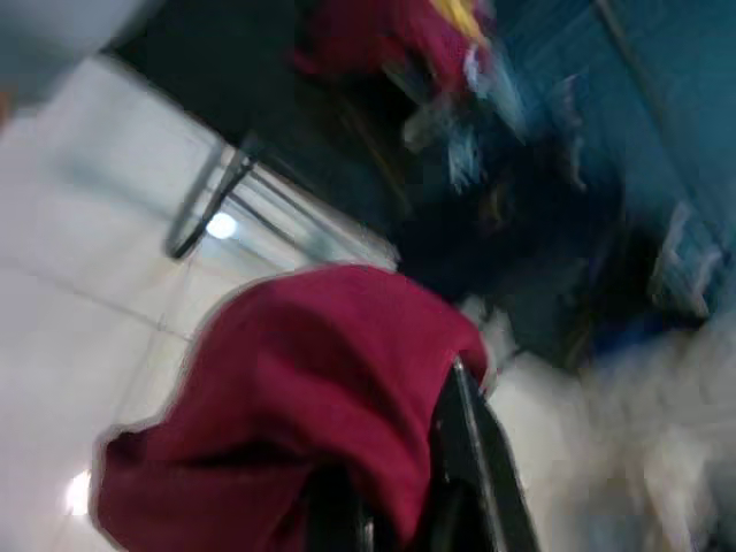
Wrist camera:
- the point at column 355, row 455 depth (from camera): 6.8 cm
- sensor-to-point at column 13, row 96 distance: 83.8 cm
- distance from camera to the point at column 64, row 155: 91.4 cm
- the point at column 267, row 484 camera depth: 7.7 cm
